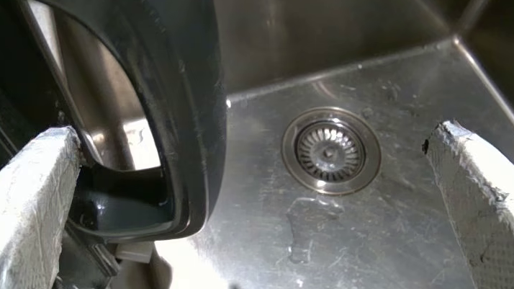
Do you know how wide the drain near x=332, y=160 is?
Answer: 11.7cm.
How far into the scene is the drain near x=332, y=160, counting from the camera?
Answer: 56.3cm.
